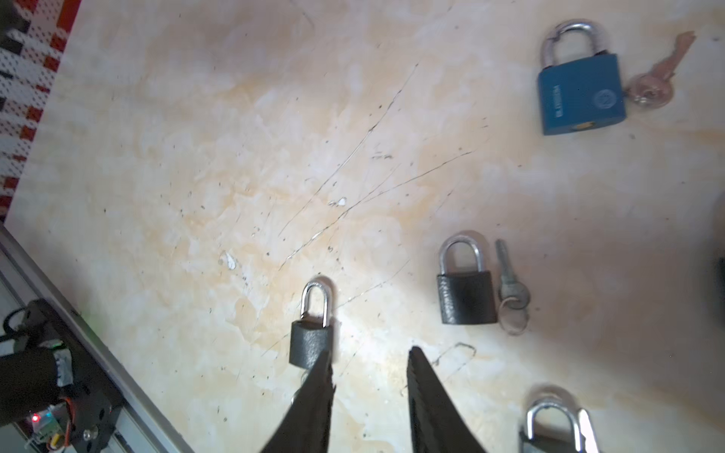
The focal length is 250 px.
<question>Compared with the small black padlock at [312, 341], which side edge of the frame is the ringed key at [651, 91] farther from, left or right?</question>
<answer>left</answer>
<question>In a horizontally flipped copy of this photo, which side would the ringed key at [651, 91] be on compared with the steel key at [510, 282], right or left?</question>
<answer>left</answer>
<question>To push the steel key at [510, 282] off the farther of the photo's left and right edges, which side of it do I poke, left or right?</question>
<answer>right</answer>
